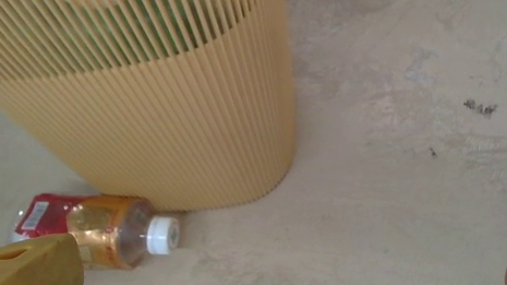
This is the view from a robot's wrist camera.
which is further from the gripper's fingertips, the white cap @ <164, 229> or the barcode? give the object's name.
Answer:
The barcode.
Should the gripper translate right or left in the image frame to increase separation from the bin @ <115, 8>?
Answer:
Right.
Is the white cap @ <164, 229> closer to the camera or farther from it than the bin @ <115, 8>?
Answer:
Farther.
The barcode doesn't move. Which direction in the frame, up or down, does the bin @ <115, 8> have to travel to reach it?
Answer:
Down.
